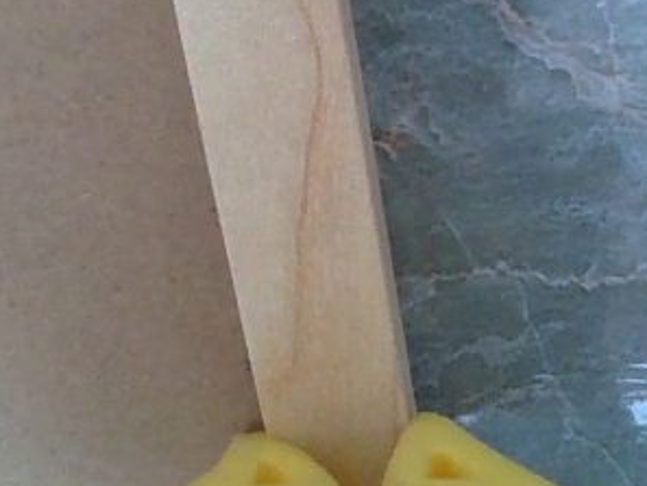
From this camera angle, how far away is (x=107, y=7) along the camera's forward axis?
0.304ft

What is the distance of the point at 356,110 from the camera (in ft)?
0.258

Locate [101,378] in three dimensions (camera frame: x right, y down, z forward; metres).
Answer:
(-0.028, 0.017, 0.110)

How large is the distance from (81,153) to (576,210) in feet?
0.188

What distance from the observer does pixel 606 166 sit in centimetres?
9.4

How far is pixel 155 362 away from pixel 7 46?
4.2 cm

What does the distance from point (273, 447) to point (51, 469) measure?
0.043m

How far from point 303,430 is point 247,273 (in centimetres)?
1.8

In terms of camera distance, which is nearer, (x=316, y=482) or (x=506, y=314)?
(x=316, y=482)

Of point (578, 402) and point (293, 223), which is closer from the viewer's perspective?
point (293, 223)

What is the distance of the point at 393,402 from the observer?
88 mm

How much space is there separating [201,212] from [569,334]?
1.80 inches

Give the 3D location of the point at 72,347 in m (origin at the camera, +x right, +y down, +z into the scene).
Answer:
(-0.031, 0.013, 0.109)

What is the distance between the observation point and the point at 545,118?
9.2 cm

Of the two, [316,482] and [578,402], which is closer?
[316,482]

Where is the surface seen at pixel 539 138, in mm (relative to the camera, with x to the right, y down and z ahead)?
(24, -12, 93)

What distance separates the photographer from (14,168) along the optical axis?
101 mm

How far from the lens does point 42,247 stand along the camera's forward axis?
0.105 metres

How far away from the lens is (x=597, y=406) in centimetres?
10.4

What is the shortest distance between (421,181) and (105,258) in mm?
39

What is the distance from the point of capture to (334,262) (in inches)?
3.31
